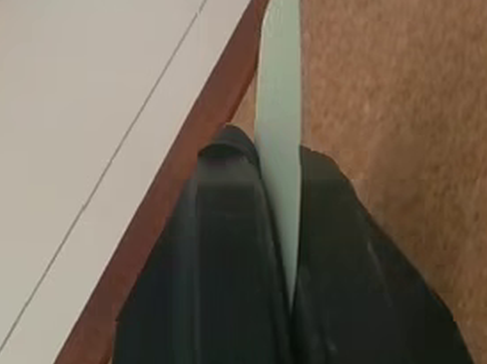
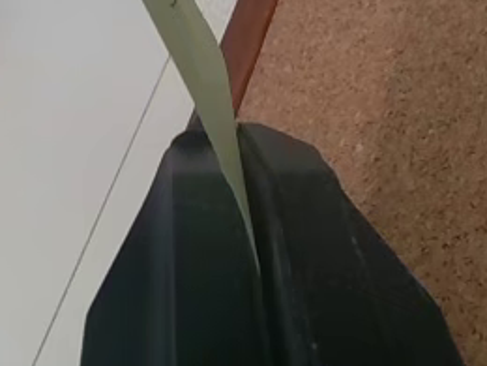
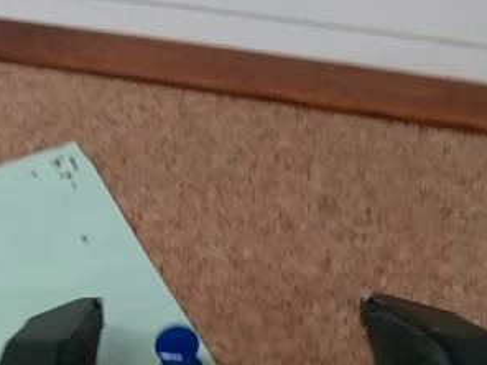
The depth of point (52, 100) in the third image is 0.16 meters.
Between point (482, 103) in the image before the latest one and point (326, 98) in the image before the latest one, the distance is 0.05 meters.
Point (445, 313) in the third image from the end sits 0.07 meters from the camera.
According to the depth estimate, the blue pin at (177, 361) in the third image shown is 0.10 meters from the camera.
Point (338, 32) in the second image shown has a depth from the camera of 0.23 meters.
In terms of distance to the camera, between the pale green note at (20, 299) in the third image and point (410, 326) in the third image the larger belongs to the pale green note at (20, 299) in the third image.
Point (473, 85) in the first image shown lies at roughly 0.18 meters from the camera.
